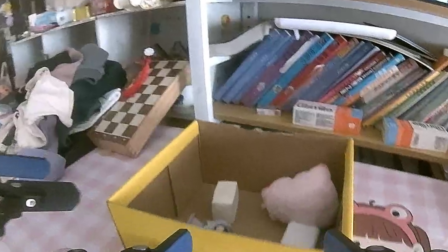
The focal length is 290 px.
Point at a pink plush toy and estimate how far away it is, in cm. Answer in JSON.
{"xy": [308, 198], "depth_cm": 36.7}
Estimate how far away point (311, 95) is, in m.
0.624
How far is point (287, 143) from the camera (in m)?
0.412
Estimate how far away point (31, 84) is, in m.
0.561
